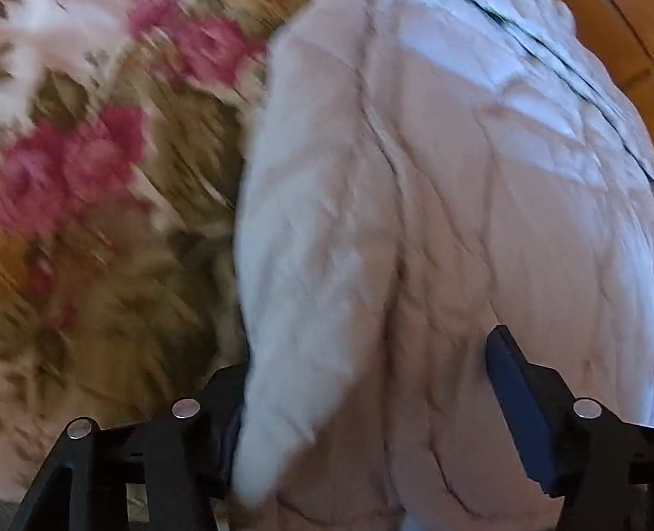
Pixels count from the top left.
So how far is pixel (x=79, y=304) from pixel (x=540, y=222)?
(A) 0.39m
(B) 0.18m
B
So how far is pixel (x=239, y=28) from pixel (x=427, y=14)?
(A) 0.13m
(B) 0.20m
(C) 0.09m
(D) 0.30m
A
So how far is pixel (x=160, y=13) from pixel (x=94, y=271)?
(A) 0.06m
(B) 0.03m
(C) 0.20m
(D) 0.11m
D
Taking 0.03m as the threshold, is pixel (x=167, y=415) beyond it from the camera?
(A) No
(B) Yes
B
